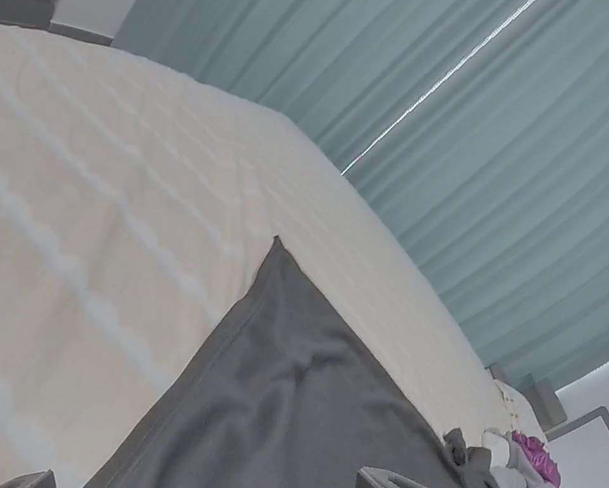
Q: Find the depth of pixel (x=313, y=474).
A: roughly 189 millimeters
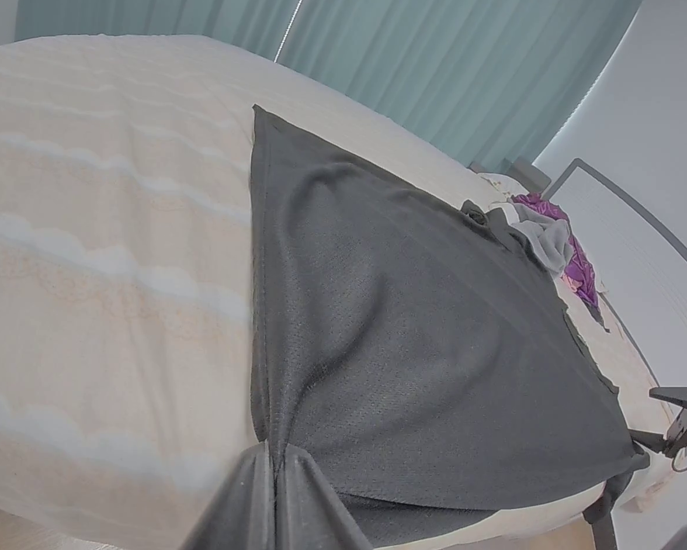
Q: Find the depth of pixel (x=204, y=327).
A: roughly 118 millimeters
